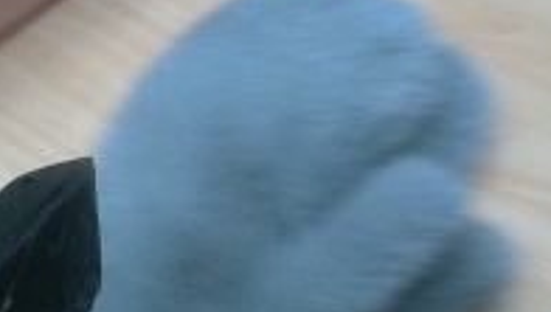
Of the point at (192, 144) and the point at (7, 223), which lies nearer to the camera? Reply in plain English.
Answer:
The point at (7, 223) is closer to the camera.
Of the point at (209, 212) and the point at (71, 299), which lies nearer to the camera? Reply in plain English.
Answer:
The point at (71, 299) is closer to the camera.
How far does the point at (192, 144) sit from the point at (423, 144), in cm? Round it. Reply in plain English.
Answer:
That's roughly 7 centimeters.
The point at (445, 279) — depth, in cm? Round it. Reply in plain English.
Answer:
Estimated at 18 centimeters.
